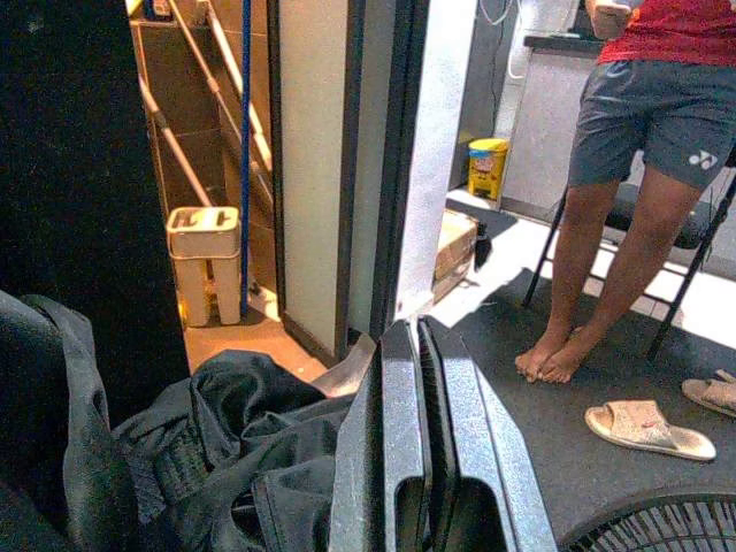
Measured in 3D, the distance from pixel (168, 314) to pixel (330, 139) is 25 inches.
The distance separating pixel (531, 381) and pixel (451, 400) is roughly 50 inches.
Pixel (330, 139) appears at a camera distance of 38 inches.
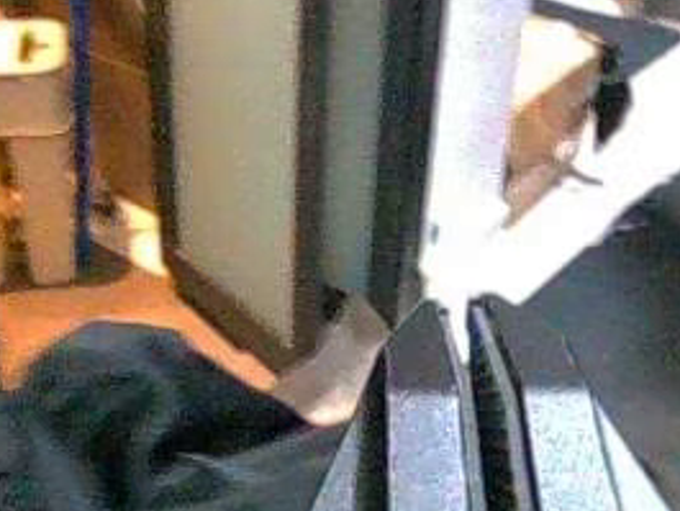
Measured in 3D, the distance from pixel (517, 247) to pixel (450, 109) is 14 inches.
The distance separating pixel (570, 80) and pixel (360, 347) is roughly 22 inches.
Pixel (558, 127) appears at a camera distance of 61 inches.
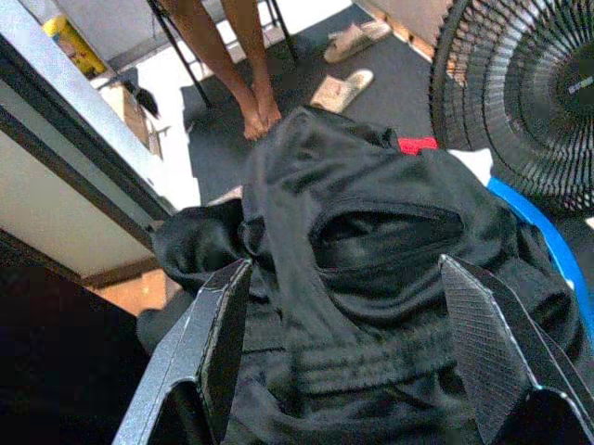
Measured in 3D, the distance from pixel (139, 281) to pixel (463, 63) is 39 inches.
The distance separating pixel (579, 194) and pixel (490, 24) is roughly 9 inches.
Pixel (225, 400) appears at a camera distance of 3 inches.
